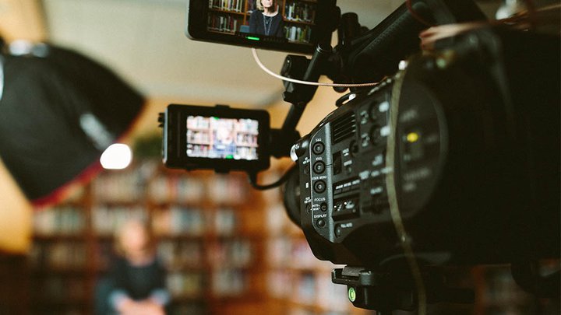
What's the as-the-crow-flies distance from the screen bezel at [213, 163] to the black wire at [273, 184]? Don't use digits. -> eight centimetres
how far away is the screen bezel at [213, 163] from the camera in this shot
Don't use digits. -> eighty-nine centimetres
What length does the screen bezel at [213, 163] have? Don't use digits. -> thirteen centimetres
